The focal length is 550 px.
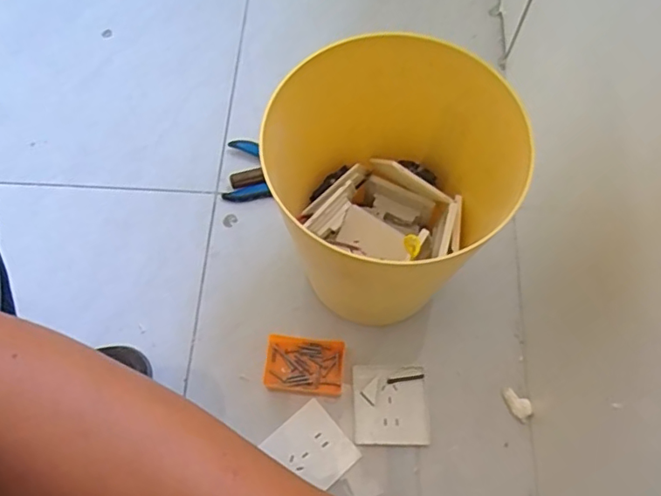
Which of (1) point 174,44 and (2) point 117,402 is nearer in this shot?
(2) point 117,402

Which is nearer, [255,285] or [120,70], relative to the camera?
[255,285]

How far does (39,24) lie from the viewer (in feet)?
3.014

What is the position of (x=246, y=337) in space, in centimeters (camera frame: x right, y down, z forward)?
(-10.7, 11.4, 70.1)

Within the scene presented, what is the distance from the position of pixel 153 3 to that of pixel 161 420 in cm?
85.6

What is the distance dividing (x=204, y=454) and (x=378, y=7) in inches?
32.38

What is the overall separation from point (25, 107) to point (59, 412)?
0.756 metres

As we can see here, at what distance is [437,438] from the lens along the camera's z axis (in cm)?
64.3

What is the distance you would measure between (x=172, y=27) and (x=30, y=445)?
82.0 centimetres

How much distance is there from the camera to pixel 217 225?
2.491 feet

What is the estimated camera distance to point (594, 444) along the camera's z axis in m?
0.643

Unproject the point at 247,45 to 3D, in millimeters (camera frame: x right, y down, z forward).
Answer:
(-131, -319, 870)

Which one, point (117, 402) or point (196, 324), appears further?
point (196, 324)

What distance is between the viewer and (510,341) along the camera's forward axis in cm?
69.3

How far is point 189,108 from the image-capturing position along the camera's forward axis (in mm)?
831

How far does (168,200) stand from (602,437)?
24.45 inches

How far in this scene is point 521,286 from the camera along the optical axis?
71.2cm

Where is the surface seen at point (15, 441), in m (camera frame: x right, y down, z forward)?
(-0.138, 0.084, 0.235)

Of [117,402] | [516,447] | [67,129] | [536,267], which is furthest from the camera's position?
[67,129]

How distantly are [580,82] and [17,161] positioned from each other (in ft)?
2.526

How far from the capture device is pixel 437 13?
89.2cm

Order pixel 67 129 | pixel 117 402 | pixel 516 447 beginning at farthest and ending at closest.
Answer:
1. pixel 67 129
2. pixel 516 447
3. pixel 117 402

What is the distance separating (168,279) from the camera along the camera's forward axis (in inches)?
28.63
